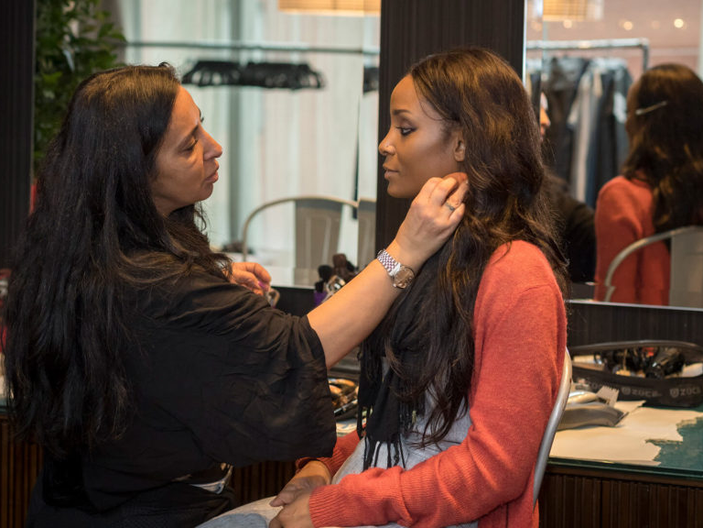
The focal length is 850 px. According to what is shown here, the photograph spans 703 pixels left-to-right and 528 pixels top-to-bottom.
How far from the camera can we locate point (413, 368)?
4.40 feet

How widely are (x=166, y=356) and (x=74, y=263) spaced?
20 centimetres

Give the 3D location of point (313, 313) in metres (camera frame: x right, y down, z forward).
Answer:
(-0.06, 0.08, 1.37)

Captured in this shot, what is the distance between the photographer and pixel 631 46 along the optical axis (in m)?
3.14

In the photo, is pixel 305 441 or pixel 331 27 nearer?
pixel 305 441

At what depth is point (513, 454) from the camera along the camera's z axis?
1.19 metres

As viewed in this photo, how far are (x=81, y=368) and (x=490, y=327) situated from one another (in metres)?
0.62

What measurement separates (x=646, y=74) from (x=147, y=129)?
6.14 feet

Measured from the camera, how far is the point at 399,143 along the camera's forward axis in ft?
4.61

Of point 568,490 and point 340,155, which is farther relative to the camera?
point 340,155

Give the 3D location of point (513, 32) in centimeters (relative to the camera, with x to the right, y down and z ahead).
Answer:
(41, -59, 214)

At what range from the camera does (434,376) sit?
1304 mm

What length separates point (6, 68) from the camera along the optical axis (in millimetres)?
2806

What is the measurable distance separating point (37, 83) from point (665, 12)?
2.14 metres

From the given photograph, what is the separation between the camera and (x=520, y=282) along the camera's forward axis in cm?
123

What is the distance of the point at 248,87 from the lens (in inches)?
167

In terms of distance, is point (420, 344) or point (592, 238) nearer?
point (420, 344)

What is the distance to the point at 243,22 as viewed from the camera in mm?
4179

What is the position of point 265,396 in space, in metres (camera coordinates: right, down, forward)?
(-0.13, 0.20, 1.29)

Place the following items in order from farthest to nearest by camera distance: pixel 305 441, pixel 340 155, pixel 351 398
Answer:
1. pixel 340 155
2. pixel 351 398
3. pixel 305 441

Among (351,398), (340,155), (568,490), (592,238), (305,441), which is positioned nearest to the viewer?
(305,441)

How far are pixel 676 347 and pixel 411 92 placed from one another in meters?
1.14

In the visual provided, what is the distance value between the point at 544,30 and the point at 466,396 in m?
1.41
